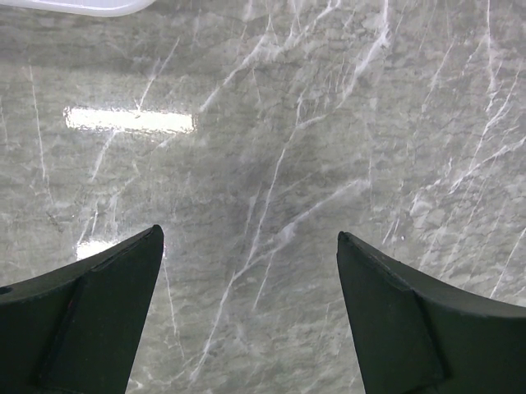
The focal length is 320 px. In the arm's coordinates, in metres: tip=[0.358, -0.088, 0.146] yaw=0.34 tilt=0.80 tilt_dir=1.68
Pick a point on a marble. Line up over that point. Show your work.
Marble: at (258, 127)
Going straight down, the gripper lands at: (220, 203)
Offset right in the image ≈ 0.032 m
Offset up in the image ≈ 0.065 m
Image right, in the arm's axes = (cos(yaw), sin(yaw)) = (cos(0.34), sin(0.34)) = (0.943, 0.333)
Image up, in the arm's axes = (-sin(yaw), cos(yaw)) = (-0.333, 0.943)
Move = offset right × image right + offset up × image up = 0.032 × (0.943, 0.333) + 0.065 × (-0.333, 0.943) = (0.009, 0.072) m
New position = tip + move = (0.358, -0.088) + (0.009, 0.072) = (0.367, -0.016) m
Length of the move = √(0.009² + 0.072²) = 0.073 m
Lined up before the move (within 0.02 m)? 0.073 ≥ 0.02, so no
